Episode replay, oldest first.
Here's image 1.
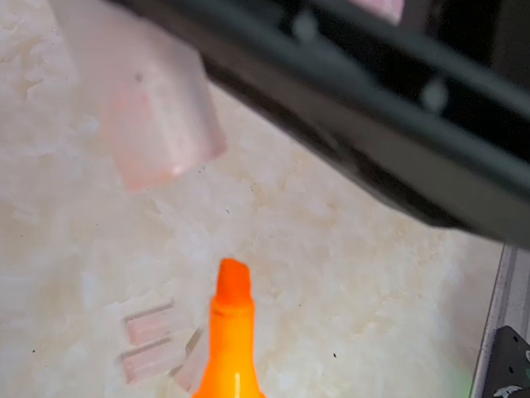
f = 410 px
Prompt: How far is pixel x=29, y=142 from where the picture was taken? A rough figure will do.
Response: It's roughly 11 inches from the lens.

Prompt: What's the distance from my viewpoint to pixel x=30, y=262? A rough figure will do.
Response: Depth: 9 inches.

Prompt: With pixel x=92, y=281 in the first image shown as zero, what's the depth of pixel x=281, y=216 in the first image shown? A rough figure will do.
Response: Pixel x=281, y=216 in the first image shown sits 5 inches further back.

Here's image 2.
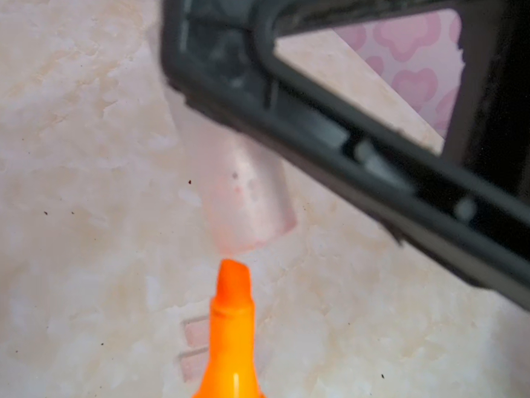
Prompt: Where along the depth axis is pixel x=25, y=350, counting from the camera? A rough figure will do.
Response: Around 9 inches.

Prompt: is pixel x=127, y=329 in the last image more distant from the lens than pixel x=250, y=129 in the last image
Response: yes

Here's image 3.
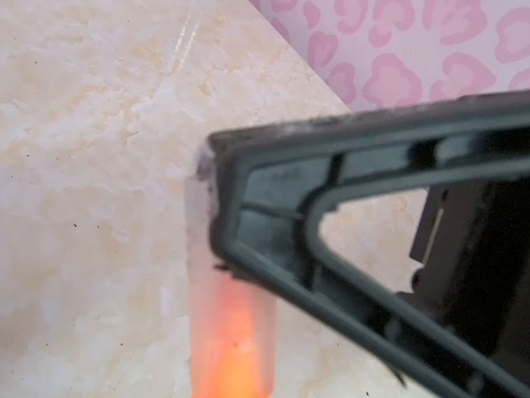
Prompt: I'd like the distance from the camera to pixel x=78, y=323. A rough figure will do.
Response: That's 10 inches.

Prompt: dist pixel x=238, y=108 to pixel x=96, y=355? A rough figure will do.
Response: ~13 inches

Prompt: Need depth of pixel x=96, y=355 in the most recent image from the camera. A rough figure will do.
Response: 10 inches, roughly.

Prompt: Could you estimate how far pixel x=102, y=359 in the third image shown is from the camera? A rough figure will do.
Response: 10 inches from the camera.

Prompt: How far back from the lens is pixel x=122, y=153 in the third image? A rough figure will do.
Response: Somewhere near 14 inches.

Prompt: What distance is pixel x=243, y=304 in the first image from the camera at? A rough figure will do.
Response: Roughly 3 inches.

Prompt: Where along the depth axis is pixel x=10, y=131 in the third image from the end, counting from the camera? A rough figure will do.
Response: 11 inches or so.

